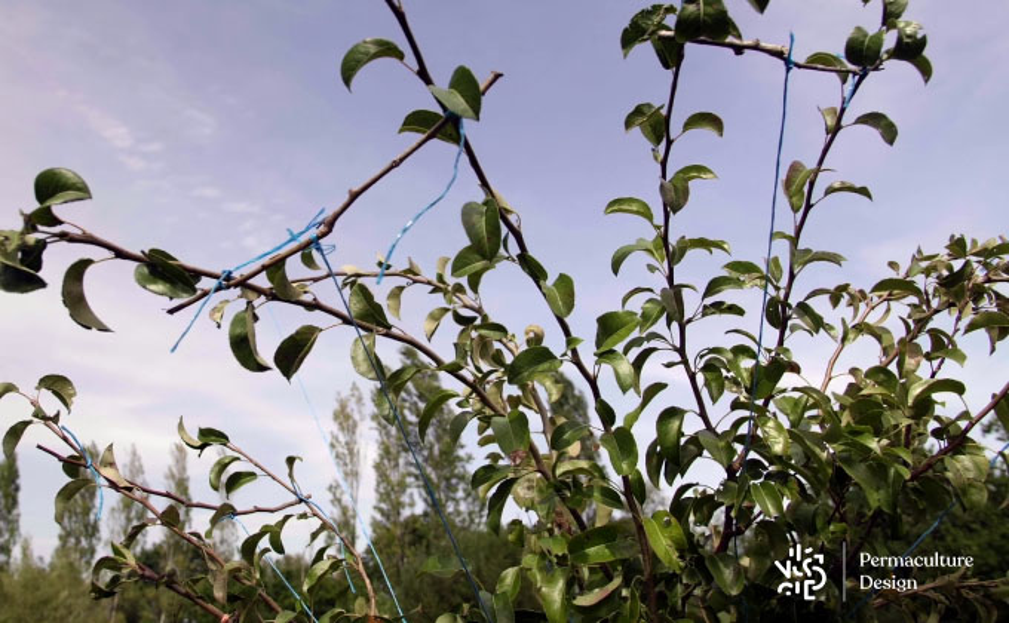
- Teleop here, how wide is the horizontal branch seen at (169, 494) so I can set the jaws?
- 0.006 metres
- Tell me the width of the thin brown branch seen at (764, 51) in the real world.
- 0.008 metres
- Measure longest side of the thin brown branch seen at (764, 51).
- 0.198 metres
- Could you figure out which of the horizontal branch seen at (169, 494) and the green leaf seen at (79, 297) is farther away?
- the horizontal branch
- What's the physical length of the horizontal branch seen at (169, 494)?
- 0.293 metres
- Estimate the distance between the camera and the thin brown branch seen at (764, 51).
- 0.927 metres
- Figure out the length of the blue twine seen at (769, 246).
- 0.432 metres
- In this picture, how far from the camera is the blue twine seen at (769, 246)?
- 1.010 metres
